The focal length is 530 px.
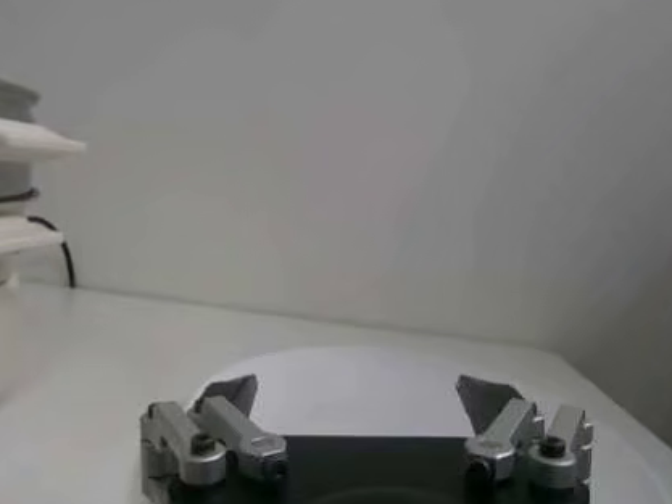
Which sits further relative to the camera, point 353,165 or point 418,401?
point 353,165

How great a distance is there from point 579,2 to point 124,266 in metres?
0.64

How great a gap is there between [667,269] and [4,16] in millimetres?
887

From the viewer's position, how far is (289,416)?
0.41m

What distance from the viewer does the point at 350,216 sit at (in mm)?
669

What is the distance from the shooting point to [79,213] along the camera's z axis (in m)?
0.66

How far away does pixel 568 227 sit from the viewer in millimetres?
673

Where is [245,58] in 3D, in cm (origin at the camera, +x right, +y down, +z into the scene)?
(-10.9, -23.2, 63.8)

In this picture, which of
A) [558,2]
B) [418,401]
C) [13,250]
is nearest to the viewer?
[13,250]

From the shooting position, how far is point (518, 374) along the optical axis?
1.936 feet

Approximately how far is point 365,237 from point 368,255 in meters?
0.02

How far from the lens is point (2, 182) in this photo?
1.087 feet

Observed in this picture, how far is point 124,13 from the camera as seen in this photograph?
0.63 metres

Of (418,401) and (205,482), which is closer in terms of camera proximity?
(205,482)

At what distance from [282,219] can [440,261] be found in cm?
20.9

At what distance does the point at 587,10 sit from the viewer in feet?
2.06

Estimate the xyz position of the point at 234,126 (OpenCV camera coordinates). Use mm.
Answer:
(-125, -154, 651)

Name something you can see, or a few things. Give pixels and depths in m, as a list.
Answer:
- plate [361, 363]: 0.490 m
